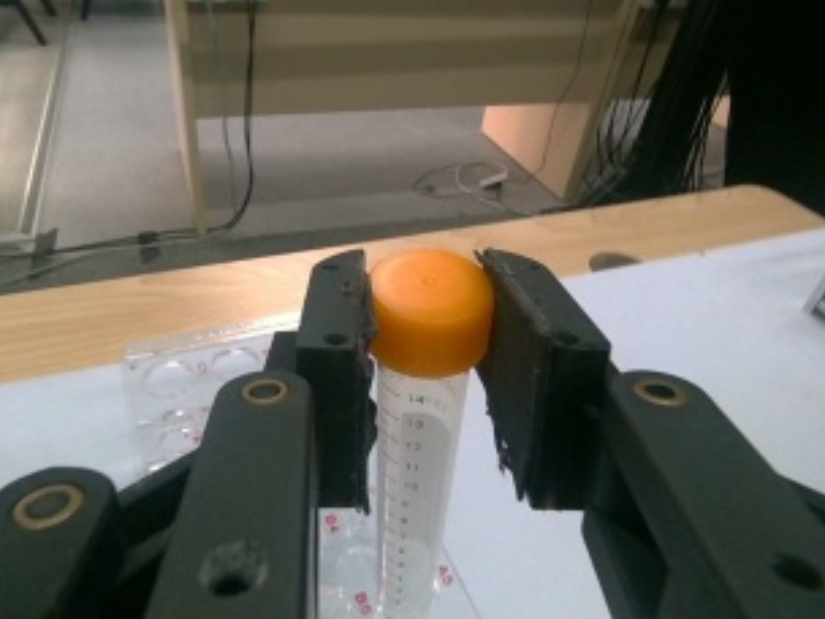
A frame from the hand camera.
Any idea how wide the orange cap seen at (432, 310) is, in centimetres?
1.8 centimetres
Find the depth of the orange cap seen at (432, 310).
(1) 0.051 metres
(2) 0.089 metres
(2)
